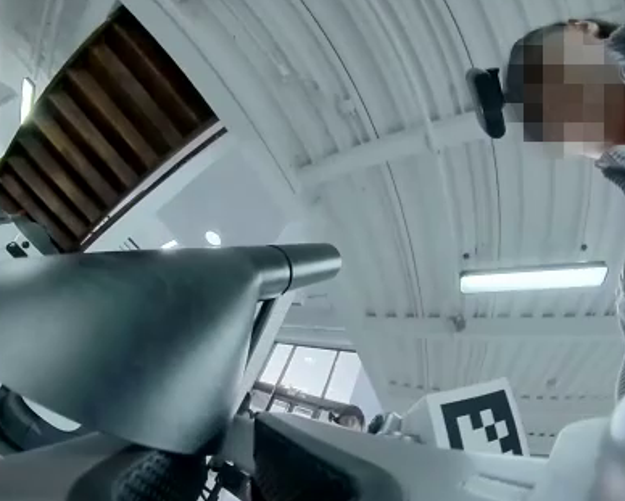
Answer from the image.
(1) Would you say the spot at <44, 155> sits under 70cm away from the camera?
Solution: no
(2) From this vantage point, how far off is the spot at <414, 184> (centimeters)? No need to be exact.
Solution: around 186cm
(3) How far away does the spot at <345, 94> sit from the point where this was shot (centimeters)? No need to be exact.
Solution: around 159cm
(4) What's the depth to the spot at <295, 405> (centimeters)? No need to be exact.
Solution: around 518cm
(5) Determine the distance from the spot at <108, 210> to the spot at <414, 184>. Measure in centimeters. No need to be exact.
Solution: around 265cm
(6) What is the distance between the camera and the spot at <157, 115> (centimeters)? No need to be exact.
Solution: around 163cm
